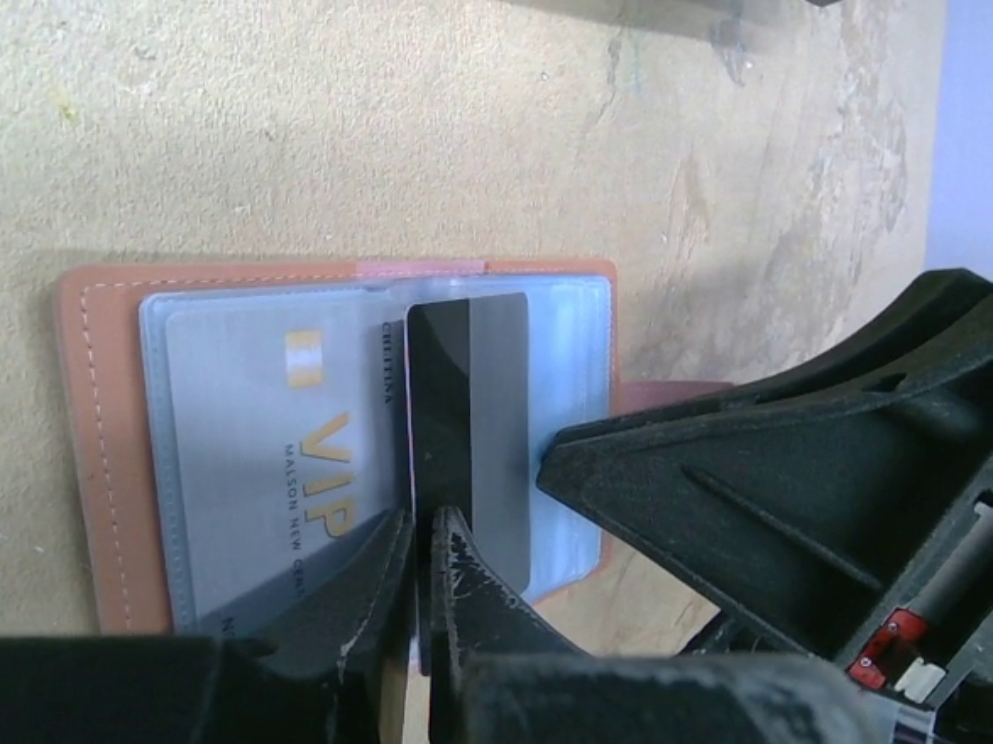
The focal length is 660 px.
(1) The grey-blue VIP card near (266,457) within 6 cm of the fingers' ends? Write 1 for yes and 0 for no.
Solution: 1
